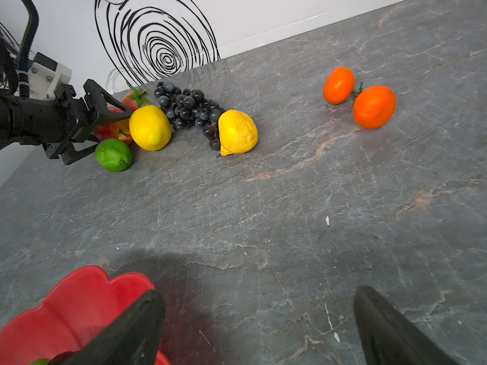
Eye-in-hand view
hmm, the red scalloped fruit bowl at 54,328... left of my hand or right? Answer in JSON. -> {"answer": "left"}
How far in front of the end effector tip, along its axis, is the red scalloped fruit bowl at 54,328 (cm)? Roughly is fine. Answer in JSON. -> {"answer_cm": 7}
